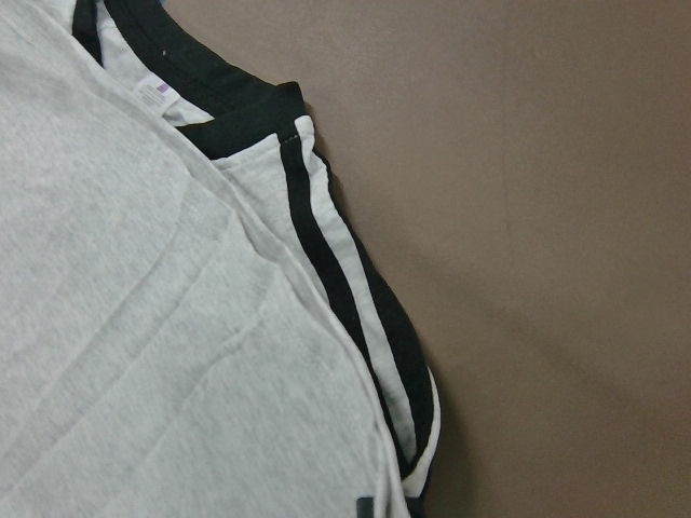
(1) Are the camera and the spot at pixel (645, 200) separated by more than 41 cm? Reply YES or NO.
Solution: NO
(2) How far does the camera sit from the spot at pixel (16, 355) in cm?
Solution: 26.6 cm
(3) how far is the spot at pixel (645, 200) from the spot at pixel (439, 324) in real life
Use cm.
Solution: 9.2 cm
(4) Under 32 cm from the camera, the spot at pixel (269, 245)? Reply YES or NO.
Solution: YES
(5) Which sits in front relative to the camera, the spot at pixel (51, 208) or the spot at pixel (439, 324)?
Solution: the spot at pixel (439, 324)
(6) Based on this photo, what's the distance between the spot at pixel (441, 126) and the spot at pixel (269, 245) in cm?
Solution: 9.4 cm
